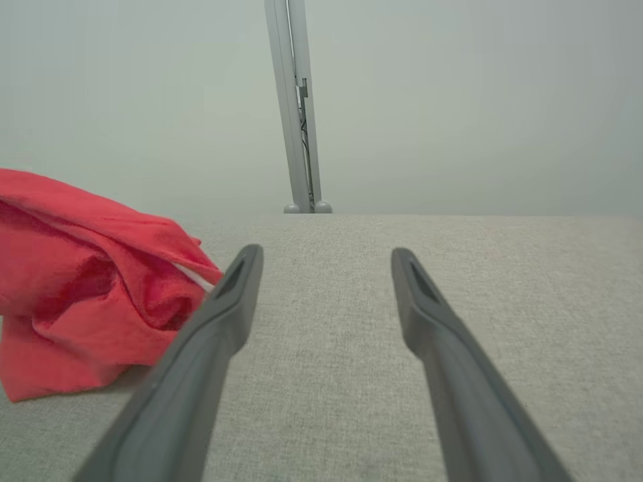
Q1. How far from the camera would you say the point at <13, 408> is?
Options: 21.5cm | 35.3cm
A1. 21.5cm

Q2. Quick one: the point at <280, 292> or the point at <579, 358>, which is farther out from the camera?
Options: the point at <280, 292> | the point at <579, 358>
A2. the point at <280, 292>

Q3. Please determine how far apart the point at <13, 408> and the point at <222, 334> are.
Options: 17.4cm | 24.5cm
A3. 24.5cm

Q4. I want to know how far the point at <222, 334> is from the camera.
Options: 2.5cm | 7.8cm | 14.0cm | 4.4cm
A4. 7.8cm

Q5. the camera and the point at <371, 312> more than 10cm apart?
Options: No | Yes
A5. Yes

